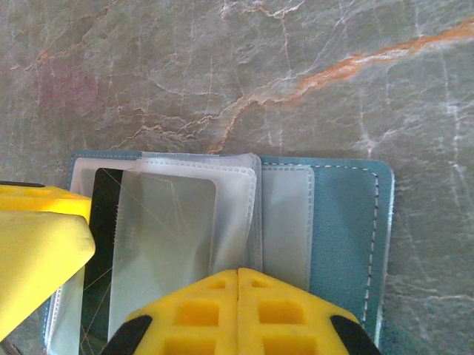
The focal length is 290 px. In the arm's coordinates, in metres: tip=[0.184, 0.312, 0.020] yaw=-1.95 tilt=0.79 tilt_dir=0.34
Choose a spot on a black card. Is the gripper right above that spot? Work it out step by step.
Black card: at (104, 214)
Going straight down, the gripper lands at: (251, 279)
Offset right in the picture ≈ -0.053 m
Offset up in the picture ≈ 0.021 m
Picture right, in the arm's axes = (cos(yaw), sin(yaw)) = (cos(-1.95), sin(-1.95)) = (-0.370, -0.929)
Picture up, in the arm's axes = (-sin(yaw), cos(yaw)) = (0.929, -0.370)
Move = offset right × picture right + offset up × picture up = -0.053 × (-0.370, -0.929) + 0.021 × (0.929, -0.370) = (0.039, 0.041) m
Target = tip + move = (0.184, 0.312) + (0.039, 0.041) = (0.223, 0.353) m
Length of the move = √(0.039² + 0.041²) = 0.057 m
Lined up (within 0.02 m)? 0.057 ≥ 0.02, so no
